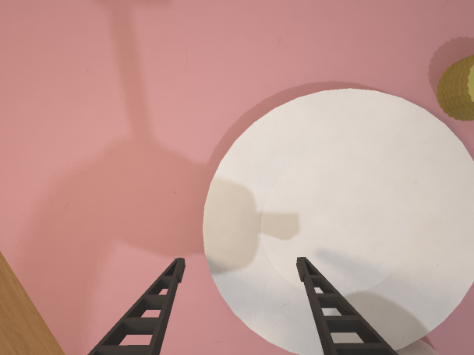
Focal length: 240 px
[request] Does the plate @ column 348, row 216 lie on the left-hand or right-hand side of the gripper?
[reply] Right.
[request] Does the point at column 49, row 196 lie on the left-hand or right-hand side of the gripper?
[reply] Left.
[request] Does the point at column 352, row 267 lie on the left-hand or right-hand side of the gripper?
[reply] Right.
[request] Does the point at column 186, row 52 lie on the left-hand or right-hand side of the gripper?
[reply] Left.
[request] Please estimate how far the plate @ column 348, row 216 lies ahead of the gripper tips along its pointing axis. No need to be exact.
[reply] Approximately 0.03 metres.
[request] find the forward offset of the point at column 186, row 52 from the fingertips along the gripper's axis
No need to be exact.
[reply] Approximately 0.08 metres.
